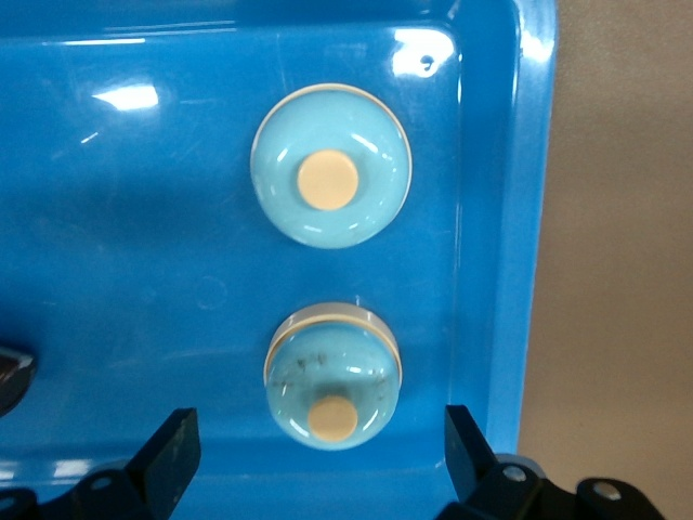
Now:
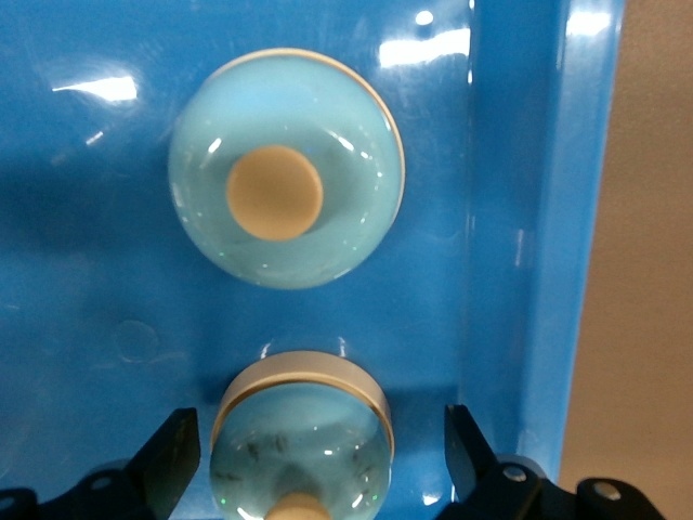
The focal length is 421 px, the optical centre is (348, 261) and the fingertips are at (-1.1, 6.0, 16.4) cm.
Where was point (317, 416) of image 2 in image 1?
[347, 343]
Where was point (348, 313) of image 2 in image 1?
[368, 273]
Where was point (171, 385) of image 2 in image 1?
[235, 326]
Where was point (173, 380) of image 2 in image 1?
[237, 323]
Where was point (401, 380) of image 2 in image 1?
[406, 327]
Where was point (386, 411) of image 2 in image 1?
[395, 345]
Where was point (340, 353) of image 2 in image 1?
[361, 305]
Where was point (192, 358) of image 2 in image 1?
[252, 305]
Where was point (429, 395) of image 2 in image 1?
[428, 341]
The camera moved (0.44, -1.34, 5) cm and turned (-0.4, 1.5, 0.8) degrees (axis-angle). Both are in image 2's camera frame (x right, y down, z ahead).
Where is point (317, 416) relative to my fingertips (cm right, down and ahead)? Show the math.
Same point in image 1: (347, 343)
Lens distortion: small
Without the rotation = (347, 343) rotated by (0.4, -1.5, -0.8) degrees = (337, 340)
Parallax in y = 340 − 416 = -76 px
Pixels from centre = 340 − 261 = 79 px
Depth = (focal length × move down − pixels from centre × move ahead) ÷ parallax = (421 × (-1.34) − 79 × 5) ÷ (-76) = (-564.14 − 395) ÷ (-76) = -959.14 ÷ (-76) = 12.6 cm
Right of the camera = (x − centre x) × depth ÷ focal length = (317 − 348) × 12.6 ÷ 421 = -0.9 cm
Down from the camera = (y − centre y) × depth ÷ focal length = (416 − 261) × 12.6 ÷ 421 = 4.6 cm
From the fingertips = (right, down, depth) − fingertips = (-0.9, 4.6, 12.6) − (-1.1, 6.0, 16.4) = (0.2, -1.4, -3.8) cm
Would the fingertips close on that exact spot? maybe
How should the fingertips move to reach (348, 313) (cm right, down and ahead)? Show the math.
Same point in image 1: (368, 273)
Lens distortion: small
Without the rotation = (368, 273) rotated by (0.4, -1.5, -0.8) degrees = (357, 270)
Parallax in y = 270 − 313 = -43 px
Pixels from centre = 270 − 261 = 9 px
Depth = (focal length × move down − pixels from centre × move ahead) ÷ parallax = (421 × (-1.34) − 9 × 5) ÷ (-43) = (-564.14 − 45) ÷ (-43) = -609.14 ÷ (-43) = 14.2 cm
Right of the camera = (x − centre x) × depth ÷ focal length = (348 − 348) × 14.2 ÷ 421 = 0.0 cm
Down from the camera = (y − centre y) × depth ÷ focal length = (313 − 261) × 14.2 ÷ 421 = 1.8 cm
From the fingertips = (right, down, depth) − fingertips = (0.0, 1.8, 14.2) − (-1.1, 6.0, 16.4) = (1.1, -4.2, -2.2) cm
Would the fingertips close on that exact spot? no
